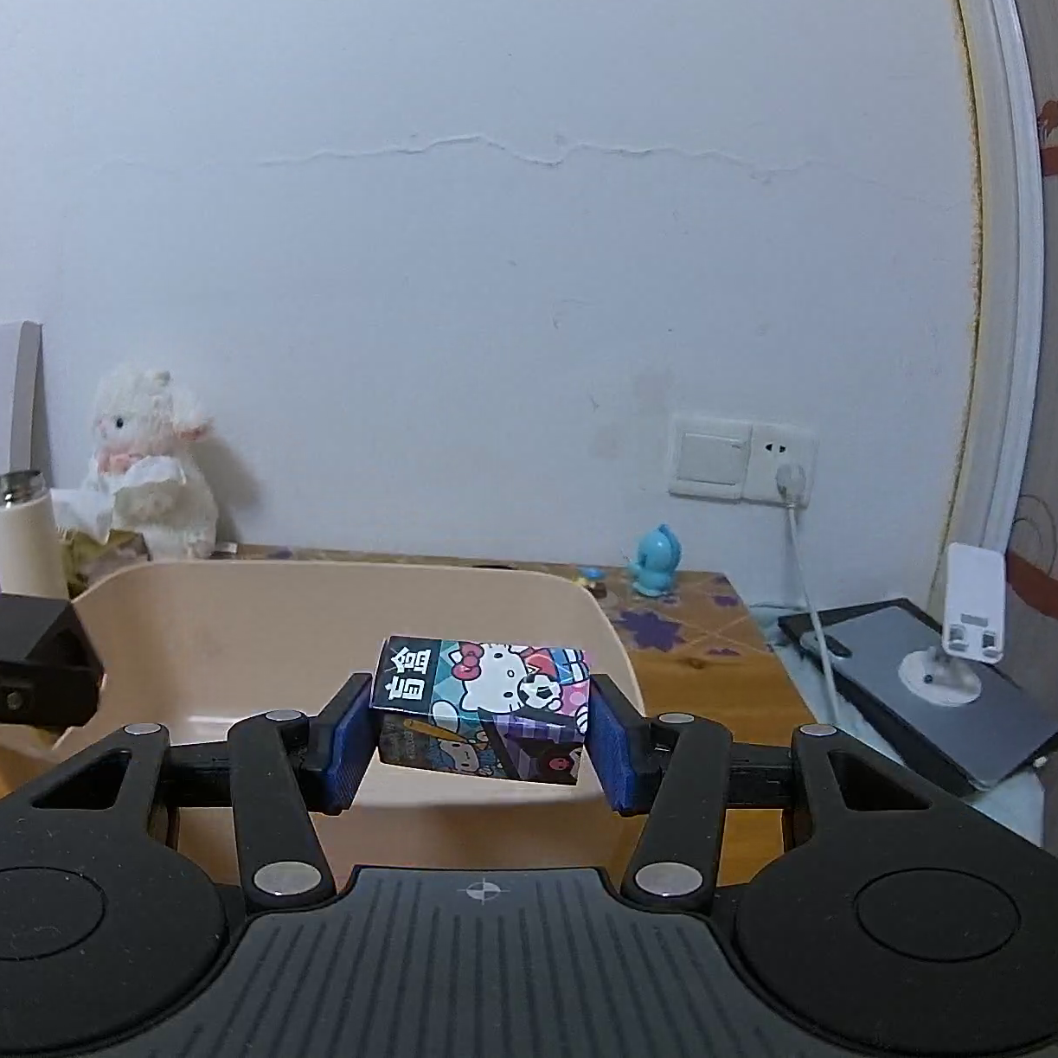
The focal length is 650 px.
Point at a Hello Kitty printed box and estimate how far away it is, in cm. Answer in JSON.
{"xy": [459, 704], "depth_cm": 12.6}
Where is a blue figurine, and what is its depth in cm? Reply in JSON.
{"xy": [657, 560], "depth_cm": 62.8}
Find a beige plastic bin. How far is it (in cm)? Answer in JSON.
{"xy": [200, 645], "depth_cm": 38.9}
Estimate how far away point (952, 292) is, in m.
0.584
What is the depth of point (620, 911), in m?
0.053
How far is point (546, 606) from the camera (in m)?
0.379
